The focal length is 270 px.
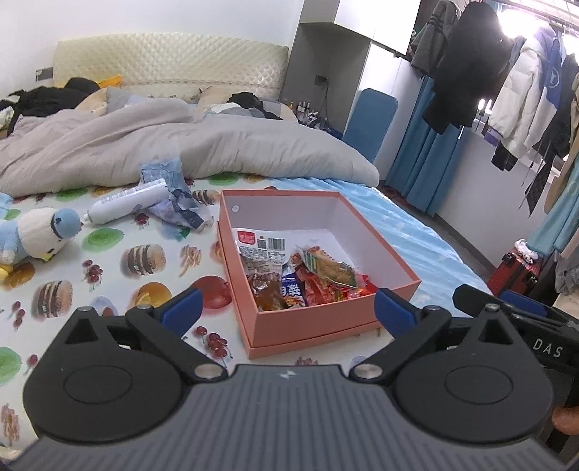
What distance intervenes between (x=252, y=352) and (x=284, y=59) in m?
2.157

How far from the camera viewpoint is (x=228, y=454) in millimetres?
35

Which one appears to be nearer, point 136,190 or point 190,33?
point 136,190

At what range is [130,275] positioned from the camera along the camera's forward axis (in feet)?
1.541

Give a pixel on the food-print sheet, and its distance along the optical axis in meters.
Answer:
(108, 268), 0.466 meters

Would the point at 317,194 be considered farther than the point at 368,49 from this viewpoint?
No

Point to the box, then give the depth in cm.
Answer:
[311,324], 38.4 cm

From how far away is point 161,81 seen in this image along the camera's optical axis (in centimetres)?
158.6

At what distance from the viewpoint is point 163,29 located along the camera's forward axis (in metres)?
1.417

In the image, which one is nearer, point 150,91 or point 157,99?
point 157,99

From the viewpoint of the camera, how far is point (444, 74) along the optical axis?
1.085 m

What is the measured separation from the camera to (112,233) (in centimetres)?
55.0

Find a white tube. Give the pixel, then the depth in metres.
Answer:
[126, 201], 0.576 metres

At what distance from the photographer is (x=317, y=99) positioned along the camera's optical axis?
85.58 inches

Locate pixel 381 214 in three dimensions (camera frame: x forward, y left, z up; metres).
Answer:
(0.905, -0.321, 0.047)

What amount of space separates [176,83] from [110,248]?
1.631 meters

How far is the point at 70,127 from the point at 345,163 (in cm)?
111.3

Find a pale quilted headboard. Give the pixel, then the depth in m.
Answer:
[169, 58], 1.520 m

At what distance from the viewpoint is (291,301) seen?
1.550 feet

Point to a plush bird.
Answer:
[39,232]

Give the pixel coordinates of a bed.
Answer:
(415, 232)

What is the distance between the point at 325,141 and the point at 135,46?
1545 mm

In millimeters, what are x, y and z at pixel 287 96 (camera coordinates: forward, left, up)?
(2096, 15, 1106)
